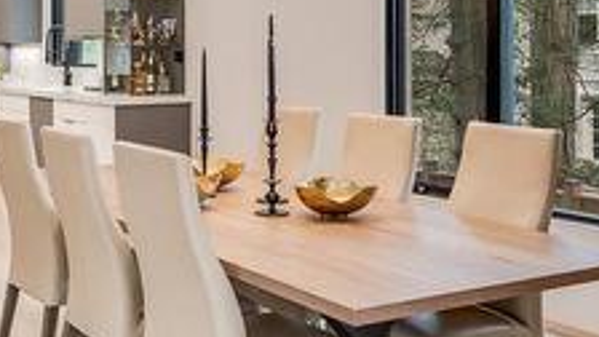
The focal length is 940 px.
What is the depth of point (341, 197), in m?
2.92
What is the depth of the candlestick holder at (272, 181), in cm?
305.7
